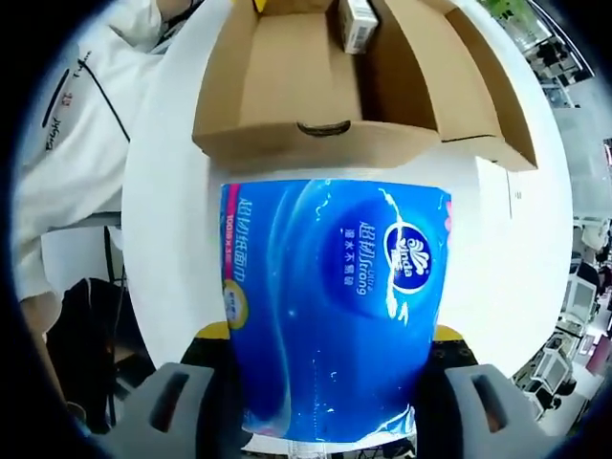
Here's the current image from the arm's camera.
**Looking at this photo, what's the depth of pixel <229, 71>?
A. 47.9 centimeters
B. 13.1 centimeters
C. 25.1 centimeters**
B

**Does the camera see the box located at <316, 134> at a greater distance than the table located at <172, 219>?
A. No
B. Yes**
A

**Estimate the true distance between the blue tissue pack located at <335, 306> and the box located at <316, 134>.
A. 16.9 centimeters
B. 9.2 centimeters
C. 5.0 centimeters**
B

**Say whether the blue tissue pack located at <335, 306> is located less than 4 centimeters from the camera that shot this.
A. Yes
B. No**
B

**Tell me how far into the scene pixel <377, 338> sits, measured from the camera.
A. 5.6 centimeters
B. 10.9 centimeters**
A

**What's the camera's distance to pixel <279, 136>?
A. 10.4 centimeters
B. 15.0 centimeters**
A

